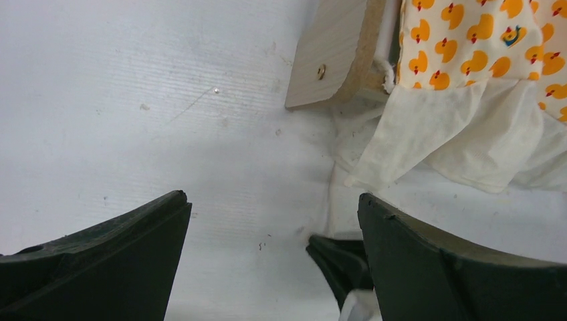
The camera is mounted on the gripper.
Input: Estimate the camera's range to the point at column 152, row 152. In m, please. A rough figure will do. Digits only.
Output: 0.29
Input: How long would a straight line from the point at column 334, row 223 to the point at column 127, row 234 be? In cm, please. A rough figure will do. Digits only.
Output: 29
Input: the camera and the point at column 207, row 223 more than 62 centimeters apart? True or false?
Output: False.
